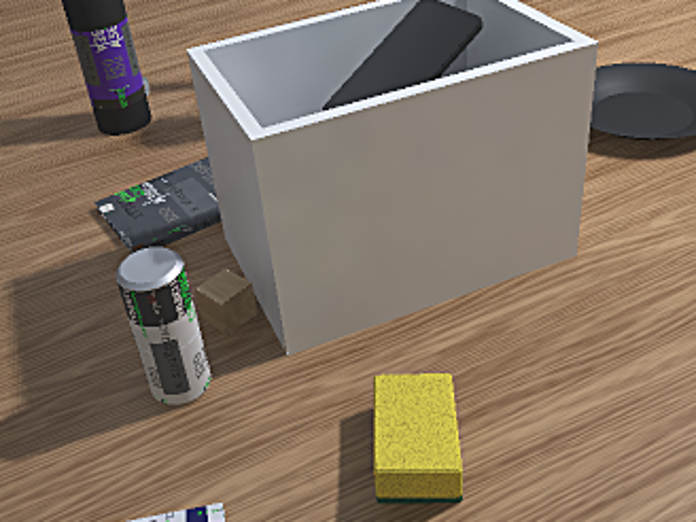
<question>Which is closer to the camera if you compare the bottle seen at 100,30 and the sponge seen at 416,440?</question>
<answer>The sponge.</answer>
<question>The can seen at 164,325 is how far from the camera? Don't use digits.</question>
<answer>Sixty-three centimetres.</answer>
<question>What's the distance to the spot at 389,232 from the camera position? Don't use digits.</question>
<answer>Sixty-nine centimetres.</answer>
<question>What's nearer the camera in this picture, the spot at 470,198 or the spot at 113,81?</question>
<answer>The spot at 470,198.</answer>
